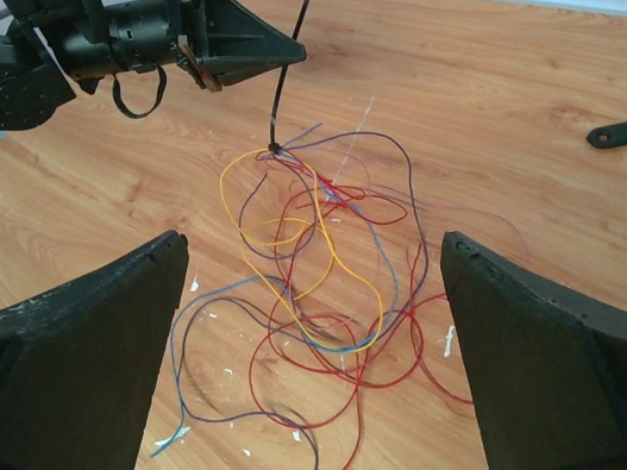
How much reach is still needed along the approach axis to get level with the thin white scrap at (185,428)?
0.5in
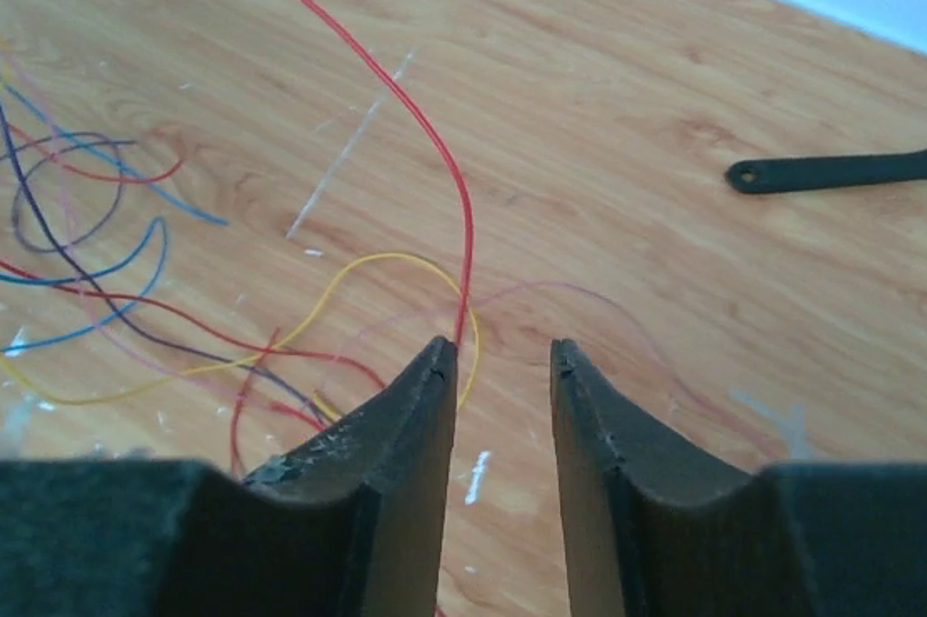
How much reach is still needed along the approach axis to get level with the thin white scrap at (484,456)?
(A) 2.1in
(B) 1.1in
A
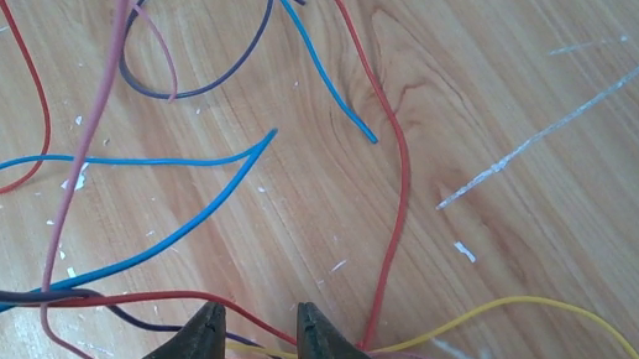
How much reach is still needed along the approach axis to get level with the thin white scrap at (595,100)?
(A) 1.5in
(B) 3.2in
B
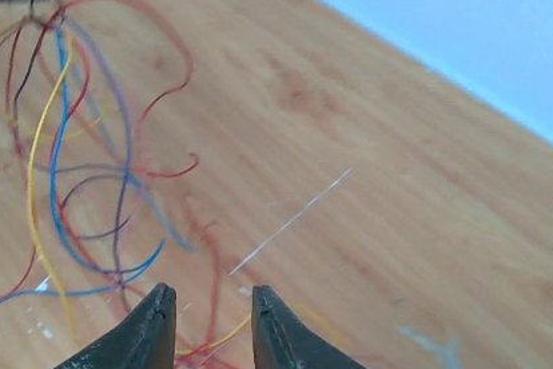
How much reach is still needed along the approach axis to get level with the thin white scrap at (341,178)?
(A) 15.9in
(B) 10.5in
B
